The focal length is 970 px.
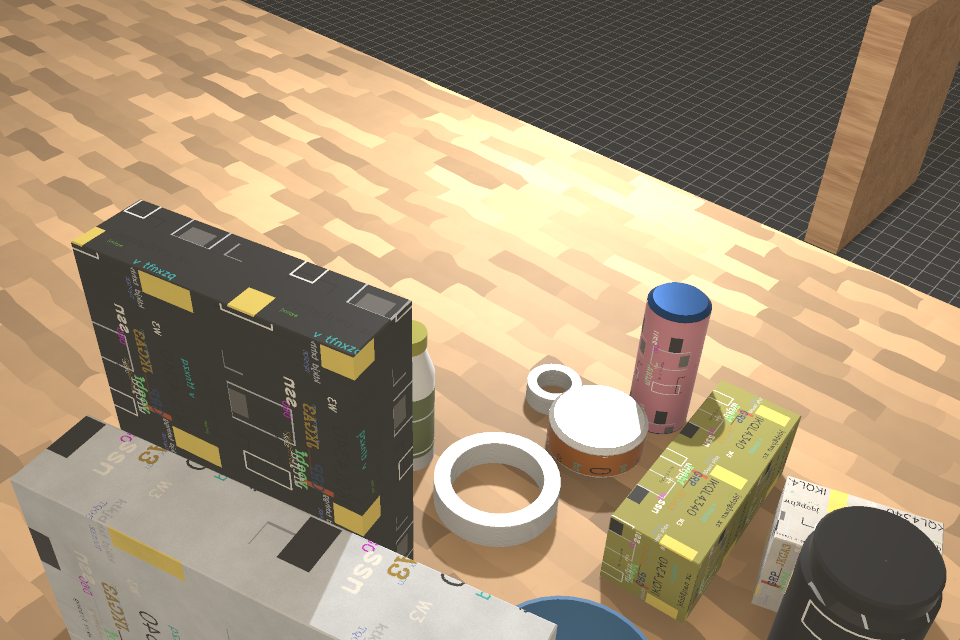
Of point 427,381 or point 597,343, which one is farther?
point 597,343

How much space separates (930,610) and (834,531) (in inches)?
2.65

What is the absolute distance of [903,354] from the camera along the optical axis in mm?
965

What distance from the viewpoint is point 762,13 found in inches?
131.47

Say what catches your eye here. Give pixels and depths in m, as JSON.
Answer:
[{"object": "jar", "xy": [862, 580], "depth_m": 0.567}]

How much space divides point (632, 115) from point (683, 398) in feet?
6.49

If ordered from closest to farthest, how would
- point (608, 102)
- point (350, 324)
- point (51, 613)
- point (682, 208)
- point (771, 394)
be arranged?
point (350, 324), point (51, 613), point (771, 394), point (682, 208), point (608, 102)

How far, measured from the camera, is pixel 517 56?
297.8 centimetres

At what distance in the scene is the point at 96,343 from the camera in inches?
36.67

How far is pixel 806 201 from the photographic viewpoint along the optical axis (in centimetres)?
236.5

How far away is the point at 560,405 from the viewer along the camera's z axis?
0.84m

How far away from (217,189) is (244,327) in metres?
0.68

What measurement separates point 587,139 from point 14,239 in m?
1.75

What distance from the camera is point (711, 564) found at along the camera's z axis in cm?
70.8

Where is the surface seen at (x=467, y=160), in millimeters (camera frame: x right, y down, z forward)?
(-16, -203, 1237)

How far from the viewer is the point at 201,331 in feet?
1.81

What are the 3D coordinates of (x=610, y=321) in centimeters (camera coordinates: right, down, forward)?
(13.2, 0.2, 98.8)

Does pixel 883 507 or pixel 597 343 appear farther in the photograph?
pixel 597 343
